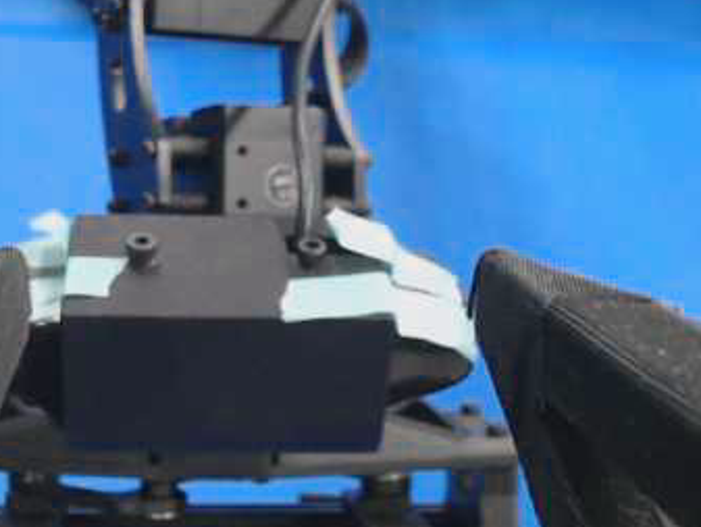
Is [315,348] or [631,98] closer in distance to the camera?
[315,348]

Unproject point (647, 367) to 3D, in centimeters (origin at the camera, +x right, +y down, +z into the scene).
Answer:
(2.5, 0.9, 11.7)

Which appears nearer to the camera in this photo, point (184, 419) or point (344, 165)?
point (184, 419)

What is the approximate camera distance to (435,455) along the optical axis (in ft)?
0.905

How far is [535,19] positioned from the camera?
62.6cm

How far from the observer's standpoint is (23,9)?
1.926 feet

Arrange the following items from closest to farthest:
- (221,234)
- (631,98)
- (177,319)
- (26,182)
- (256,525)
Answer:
(177,319) → (221,234) → (256,525) → (26,182) → (631,98)

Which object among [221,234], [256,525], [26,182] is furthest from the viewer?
[26,182]

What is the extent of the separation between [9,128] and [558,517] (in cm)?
44.1

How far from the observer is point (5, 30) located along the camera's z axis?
1.905ft

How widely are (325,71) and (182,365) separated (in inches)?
4.08

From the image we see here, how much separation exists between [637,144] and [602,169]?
0.025 m

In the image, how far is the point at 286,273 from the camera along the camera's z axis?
22.5 centimetres

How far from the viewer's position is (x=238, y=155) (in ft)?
0.864

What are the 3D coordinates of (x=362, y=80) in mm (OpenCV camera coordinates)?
(6, -81, 589)

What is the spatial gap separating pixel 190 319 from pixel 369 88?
1.270 feet

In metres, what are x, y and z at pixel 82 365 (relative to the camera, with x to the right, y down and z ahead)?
(-0.043, 0.017, 0.212)

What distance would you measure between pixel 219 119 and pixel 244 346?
0.070 metres

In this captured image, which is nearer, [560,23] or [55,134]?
[55,134]

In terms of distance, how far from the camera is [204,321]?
211mm

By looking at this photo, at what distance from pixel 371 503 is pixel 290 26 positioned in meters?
0.108

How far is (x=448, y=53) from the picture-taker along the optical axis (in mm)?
609

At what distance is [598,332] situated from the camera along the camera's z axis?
0.128 m
